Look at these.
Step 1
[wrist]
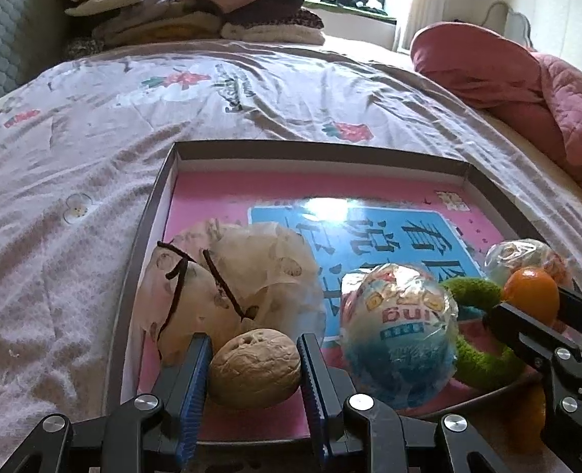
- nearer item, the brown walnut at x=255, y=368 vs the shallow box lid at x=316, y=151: The brown walnut
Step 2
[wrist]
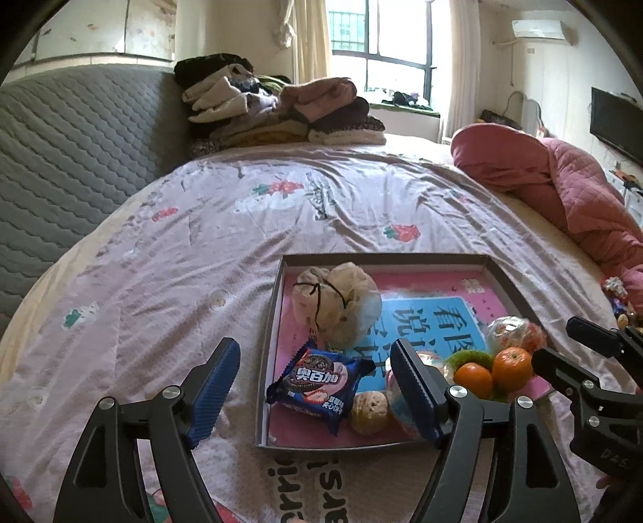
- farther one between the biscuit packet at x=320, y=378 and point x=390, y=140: Point x=390, y=140
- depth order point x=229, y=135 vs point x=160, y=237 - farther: Point x=229, y=135
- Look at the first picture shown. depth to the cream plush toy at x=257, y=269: 13.0 centimeters
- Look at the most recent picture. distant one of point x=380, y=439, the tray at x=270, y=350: The tray at x=270, y=350
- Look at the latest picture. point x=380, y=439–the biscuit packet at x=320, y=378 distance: 7.1 centimeters
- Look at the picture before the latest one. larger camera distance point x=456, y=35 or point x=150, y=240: Point x=456, y=35
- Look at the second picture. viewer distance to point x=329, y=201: 48.5 centimeters
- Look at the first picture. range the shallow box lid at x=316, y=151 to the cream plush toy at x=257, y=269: 17.3 centimeters
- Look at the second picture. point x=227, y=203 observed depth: 48.2 centimeters
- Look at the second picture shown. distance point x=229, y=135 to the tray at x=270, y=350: 117.9 centimeters
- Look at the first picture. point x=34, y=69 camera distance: 64.7 centimeters
